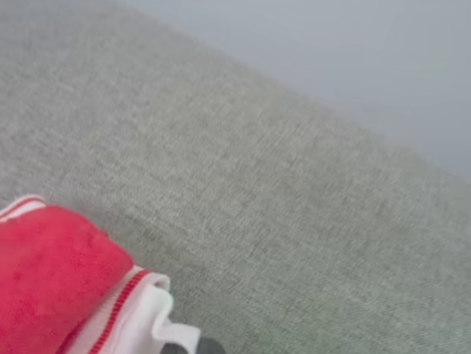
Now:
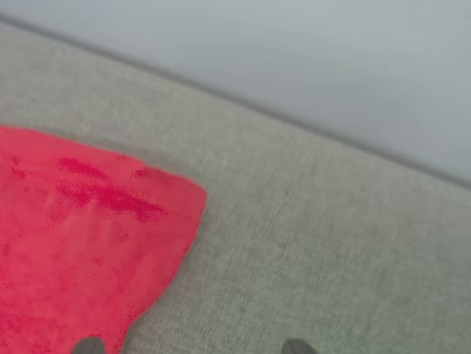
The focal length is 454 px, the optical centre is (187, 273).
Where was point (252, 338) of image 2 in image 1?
[253, 232]
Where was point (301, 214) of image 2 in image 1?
[311, 144]
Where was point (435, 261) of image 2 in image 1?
[434, 203]
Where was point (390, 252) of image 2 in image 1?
[391, 188]
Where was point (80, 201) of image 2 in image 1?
moved
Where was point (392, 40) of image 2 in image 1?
[399, 59]
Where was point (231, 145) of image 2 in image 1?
[254, 81]
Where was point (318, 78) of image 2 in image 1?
[329, 96]
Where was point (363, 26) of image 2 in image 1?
[376, 42]
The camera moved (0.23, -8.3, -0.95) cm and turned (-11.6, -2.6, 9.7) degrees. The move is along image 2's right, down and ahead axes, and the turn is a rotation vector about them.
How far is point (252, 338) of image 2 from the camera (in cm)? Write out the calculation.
Same point in image 1: (253, 232)
Lens distortion: small
With the camera's turn undone = (253, 232) rotated by (11.6, 2.6, -9.7) degrees = (261, 123)
Disparity in y = 123 - 338 = -215 px
Pixels from centre = 123 - 273 = -150 px
Depth = (focal length * move down - pixels from centre * move ahead) / disparity = (454 * (-8.3) - (-150) * (-0.95)) / (-215) = (-3768.2 - 142.5) / (-215) = -3910.7 / (-215) = 18.2 cm
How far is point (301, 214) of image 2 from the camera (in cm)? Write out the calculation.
Same point in image 1: (311, 144)
Lens distortion: small
With the camera's turn undone = (311, 144) rotated by (11.6, 2.6, -9.7) degrees = (311, 11)
Disparity in y = 11 - 214 = -203 px
Pixels from centre = 11 - 273 = -262 px
Depth = (focal length * move down - pixels from centre * move ahead) / disparity = (454 * (-8.3) - (-262) * (-0.95)) / (-203) = (-3768.2 - 248.9) / (-203) = -4017.1 / (-203) = 19.8 cm
